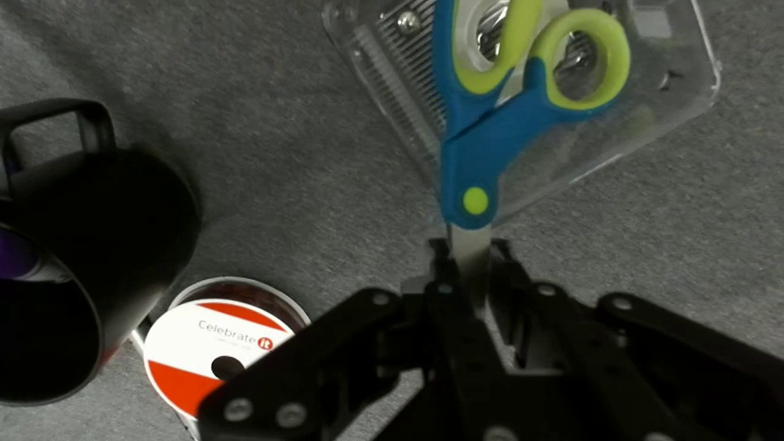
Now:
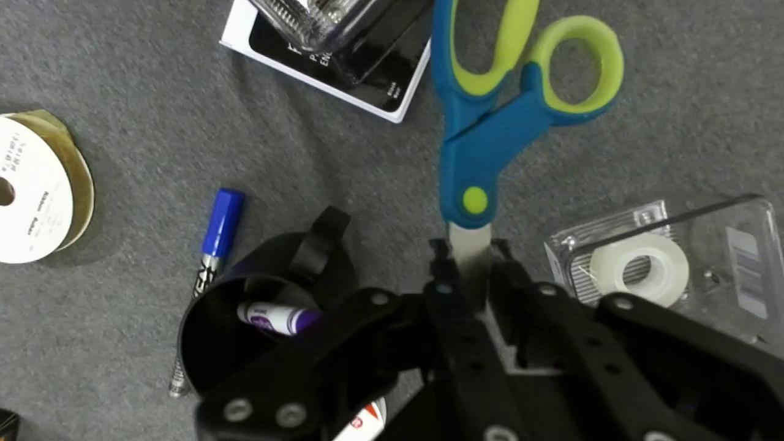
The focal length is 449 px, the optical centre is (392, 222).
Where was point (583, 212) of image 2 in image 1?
out of view
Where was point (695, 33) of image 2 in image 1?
out of view
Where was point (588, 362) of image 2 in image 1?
on the gripper
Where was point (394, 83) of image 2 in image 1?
out of view
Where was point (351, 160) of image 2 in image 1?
[92, 32]
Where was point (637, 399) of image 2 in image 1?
on the gripper
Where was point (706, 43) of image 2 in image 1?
out of view
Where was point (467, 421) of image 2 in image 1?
on the gripper
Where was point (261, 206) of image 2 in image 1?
[31, 141]
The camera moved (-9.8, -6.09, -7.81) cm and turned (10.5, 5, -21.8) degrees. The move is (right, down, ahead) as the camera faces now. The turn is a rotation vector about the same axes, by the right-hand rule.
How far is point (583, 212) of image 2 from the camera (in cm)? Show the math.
In image 1: out of view, so can't triangulate
Depth: about 29.9 cm
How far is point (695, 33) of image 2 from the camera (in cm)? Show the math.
In image 1: out of view, so can't triangulate
Depth: about 27.4 cm
